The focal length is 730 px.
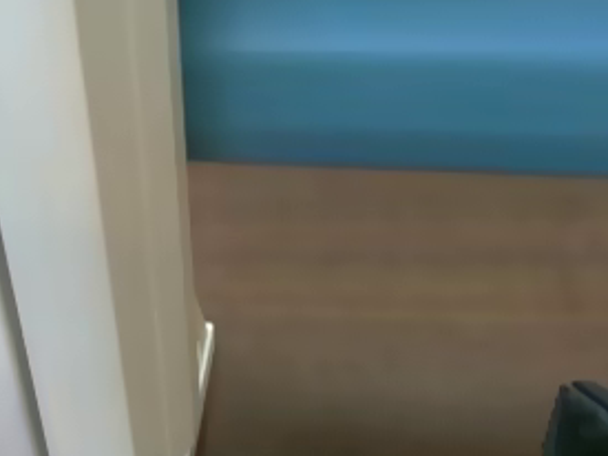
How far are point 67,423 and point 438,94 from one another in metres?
0.07

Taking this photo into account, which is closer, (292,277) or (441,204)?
(292,277)

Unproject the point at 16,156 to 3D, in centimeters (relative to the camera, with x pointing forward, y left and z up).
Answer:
(8.5, 3.5, 0.9)

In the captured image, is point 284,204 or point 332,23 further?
point 284,204

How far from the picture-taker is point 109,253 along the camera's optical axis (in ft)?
0.30

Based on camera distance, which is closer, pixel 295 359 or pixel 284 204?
pixel 295 359

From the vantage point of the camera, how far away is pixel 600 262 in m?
0.38

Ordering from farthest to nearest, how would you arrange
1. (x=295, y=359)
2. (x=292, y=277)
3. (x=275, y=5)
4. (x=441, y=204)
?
(x=441, y=204) → (x=292, y=277) → (x=295, y=359) → (x=275, y=5)

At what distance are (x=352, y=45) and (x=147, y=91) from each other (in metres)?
0.03

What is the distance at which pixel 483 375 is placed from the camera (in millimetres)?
332

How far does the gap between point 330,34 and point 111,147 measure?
1.38 inches

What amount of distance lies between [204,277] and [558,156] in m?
0.28

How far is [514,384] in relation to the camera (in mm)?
329

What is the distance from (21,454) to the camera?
0.483ft

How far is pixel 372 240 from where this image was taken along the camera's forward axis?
38.8cm

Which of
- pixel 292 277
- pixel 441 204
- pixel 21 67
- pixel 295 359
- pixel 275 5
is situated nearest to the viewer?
pixel 21 67

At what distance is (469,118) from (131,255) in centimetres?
5.1

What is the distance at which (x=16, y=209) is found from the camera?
0.09 metres

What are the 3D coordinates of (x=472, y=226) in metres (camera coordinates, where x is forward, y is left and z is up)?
(0.393, -0.087, 0.001)

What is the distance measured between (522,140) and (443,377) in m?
0.24

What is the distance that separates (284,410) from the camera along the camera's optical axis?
319mm

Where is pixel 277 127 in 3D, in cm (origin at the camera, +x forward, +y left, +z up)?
(10.8, 0.4, 1.5)

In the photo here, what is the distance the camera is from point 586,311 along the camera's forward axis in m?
0.36
